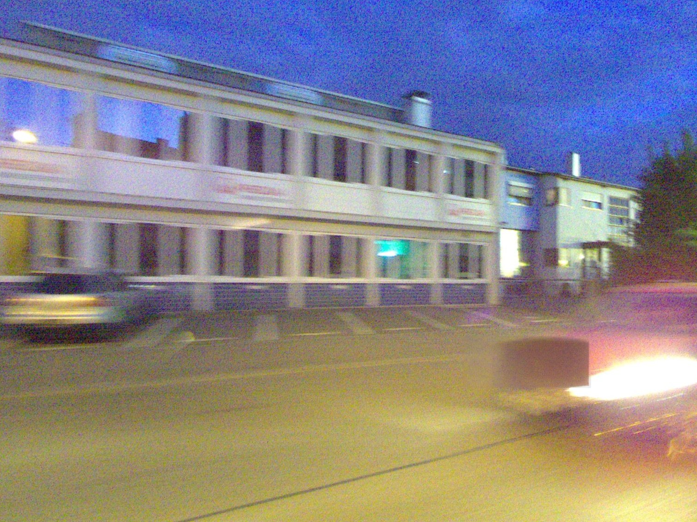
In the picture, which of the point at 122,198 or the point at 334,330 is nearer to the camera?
the point at 334,330

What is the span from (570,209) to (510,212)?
4.73 metres

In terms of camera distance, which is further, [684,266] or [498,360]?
[684,266]

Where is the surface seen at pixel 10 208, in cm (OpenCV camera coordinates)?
(-860, -128, 1250)

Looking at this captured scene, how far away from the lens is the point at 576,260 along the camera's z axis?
1264 inches

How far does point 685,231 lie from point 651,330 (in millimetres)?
19459

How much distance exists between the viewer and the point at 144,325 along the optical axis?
11647 millimetres

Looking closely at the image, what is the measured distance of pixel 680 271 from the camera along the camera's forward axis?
64.6 feet

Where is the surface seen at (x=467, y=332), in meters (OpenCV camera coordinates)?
(3.28, 1.89, 12.20)

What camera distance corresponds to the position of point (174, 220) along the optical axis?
14.2 meters

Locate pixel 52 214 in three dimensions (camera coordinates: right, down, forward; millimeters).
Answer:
(-7857, -1199, 12931)

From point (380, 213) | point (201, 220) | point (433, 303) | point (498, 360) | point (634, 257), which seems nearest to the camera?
point (498, 360)

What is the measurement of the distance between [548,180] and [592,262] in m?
6.91

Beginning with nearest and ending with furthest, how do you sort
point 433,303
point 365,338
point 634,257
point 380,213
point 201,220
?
point 365,338 < point 201,220 < point 380,213 < point 433,303 < point 634,257

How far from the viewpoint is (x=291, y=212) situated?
15361 mm

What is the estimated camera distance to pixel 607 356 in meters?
4.42

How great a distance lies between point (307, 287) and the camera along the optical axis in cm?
1595

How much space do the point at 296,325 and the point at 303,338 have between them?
1.59 metres

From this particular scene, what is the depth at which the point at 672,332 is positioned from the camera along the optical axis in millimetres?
5009

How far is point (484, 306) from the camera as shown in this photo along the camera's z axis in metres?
18.8

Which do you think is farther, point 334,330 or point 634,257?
point 634,257

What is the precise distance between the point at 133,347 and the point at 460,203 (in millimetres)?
13445

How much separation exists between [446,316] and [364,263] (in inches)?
146
